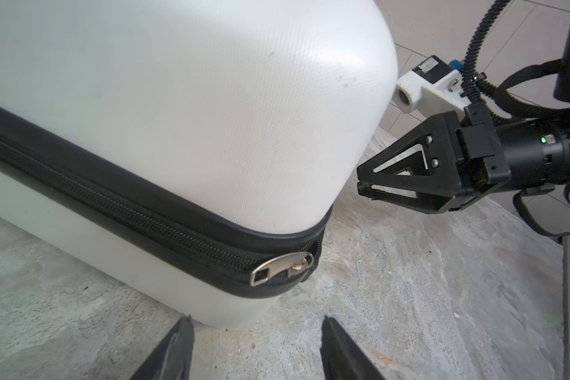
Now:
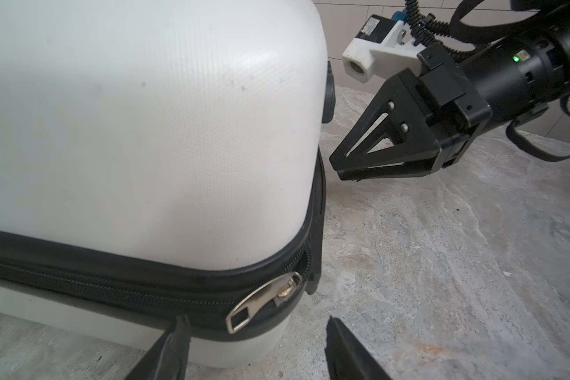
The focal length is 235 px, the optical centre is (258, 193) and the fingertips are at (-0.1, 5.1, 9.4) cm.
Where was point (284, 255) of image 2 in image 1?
[305, 236]
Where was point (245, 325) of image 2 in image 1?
[263, 283]
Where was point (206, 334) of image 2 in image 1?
[221, 282]
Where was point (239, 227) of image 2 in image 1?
[288, 199]
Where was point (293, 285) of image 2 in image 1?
[305, 264]
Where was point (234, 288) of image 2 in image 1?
[259, 251]
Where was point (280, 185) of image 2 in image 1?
[333, 174]
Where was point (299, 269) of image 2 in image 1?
[311, 252]
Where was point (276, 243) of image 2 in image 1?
[304, 224]
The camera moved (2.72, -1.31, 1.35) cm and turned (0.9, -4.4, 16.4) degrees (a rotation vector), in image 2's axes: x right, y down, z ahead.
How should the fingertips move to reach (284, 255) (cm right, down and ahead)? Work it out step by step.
In image 1: (305, 236)
Lens distortion: small
Corrected for the turn = (305, 236) rotated by (-0.9, 4.4, -16.4) degrees = (335, 223)
Shift in x = 335 - 284 = 51 px
Pixels from centre = 335 - 258 = 77 px
Depth = (focal length × move right - pixels from centre × move ahead) / shift = (235 × 2.72 - 77 × 1.35) / 51 = (639.2 - 103.95) / 51 = 535.25 / 51 = 10.5 cm
Right of the camera ≈ 1.2 cm
Down from the camera ≈ 2.6 cm
From the fingertips = (right, down, depth) - fingertips = (1.2, 2.6, 10.5) - (-0.1, 5.1, 9.4) = (1.3, -2.5, 1.1) cm
Is that point where the fingertips would close? no
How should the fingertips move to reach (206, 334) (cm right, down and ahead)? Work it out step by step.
In image 1: (221, 282)
Lens distortion: small
Corrected for the turn = (221, 282) rotated by (-0.9, 4.4, -16.4) degrees = (266, 290)
Shift in x = 266 - 206 = 60 px
Pixels from centre = 266 - 258 = 8 px
Depth = (focal length × move right - pixels from centre × move ahead) / shift = (235 × 2.72 - 8 × 1.35) / 60 = (639.2 - 10.8) / 60 = 628.4 / 60 = 10.5 cm
Right of the camera ≈ -2.3 cm
Down from the camera ≈ 5.9 cm
From the fingertips = (right, down, depth) - fingertips = (-2.3, 5.9, 10.5) - (-0.1, 5.1, 9.4) = (-2.2, 0.8, 1.1) cm
Is that point where the fingertips would close? maybe
